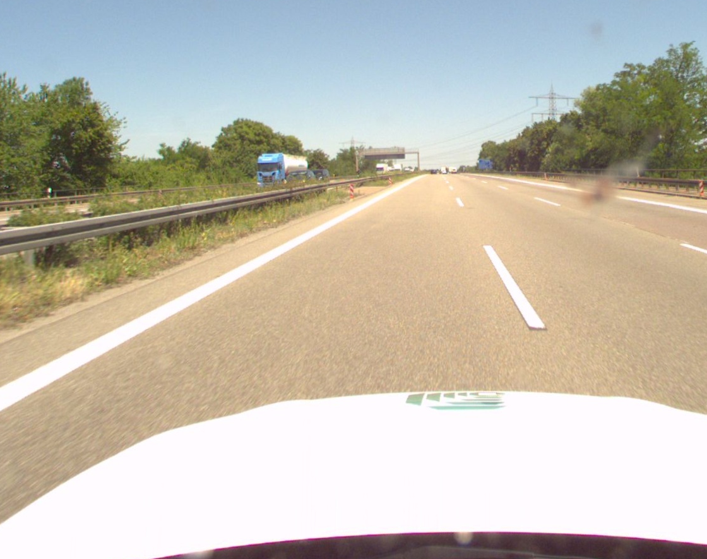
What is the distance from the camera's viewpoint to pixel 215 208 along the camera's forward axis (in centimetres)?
1583

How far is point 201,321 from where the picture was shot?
22.1 feet

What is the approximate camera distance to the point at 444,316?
6.30 m

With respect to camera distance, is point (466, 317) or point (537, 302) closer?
point (466, 317)

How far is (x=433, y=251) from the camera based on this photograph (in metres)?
10.9

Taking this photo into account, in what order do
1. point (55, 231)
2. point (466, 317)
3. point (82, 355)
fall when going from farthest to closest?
point (55, 231) > point (466, 317) > point (82, 355)

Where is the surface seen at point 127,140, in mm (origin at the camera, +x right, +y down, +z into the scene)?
(-19177, -12133, 55607)

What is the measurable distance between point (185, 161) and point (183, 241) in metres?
74.3

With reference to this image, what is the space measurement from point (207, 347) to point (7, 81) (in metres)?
53.4

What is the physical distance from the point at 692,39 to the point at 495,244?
53.2 meters

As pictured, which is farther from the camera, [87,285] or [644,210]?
[644,210]

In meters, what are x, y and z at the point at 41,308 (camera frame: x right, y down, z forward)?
(-3.38, 0.24, 7.64)

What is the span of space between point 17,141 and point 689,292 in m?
52.9

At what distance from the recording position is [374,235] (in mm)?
13711

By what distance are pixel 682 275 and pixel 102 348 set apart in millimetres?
6900

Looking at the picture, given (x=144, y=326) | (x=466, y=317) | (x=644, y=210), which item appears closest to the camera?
(x=466, y=317)

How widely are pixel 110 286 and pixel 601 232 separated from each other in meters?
9.59

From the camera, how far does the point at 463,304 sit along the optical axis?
6.74 metres

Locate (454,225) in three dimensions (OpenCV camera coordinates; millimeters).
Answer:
(2619, -1324, 15280)

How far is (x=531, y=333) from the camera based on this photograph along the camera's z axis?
552cm

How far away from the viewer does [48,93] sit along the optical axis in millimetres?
52736

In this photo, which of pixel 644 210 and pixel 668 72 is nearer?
pixel 644 210

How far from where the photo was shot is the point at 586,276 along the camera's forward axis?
8.01 metres
